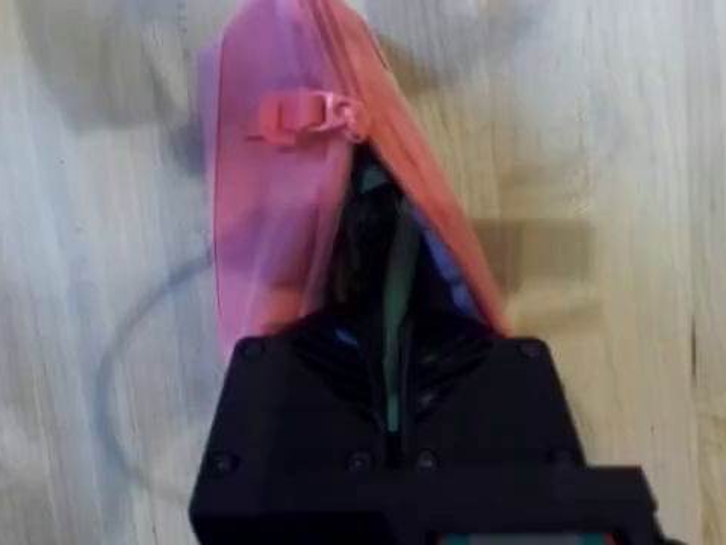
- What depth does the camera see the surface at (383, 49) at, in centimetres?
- 25.3 centimetres
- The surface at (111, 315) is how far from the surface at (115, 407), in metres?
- 0.045 metres
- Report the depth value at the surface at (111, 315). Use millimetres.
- 268 millimetres
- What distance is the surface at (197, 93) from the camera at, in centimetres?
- 25.6 centimetres
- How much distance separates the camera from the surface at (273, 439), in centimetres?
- 12.7 centimetres
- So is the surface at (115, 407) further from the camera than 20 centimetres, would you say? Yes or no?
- yes
